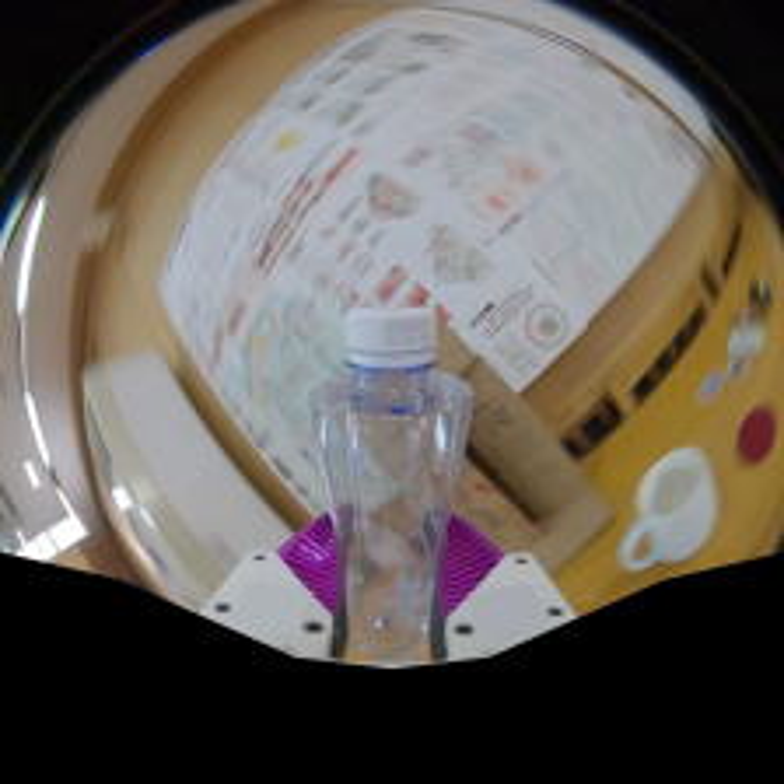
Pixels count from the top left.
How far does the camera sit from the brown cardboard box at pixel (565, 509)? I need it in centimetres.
Around 43.2 cm
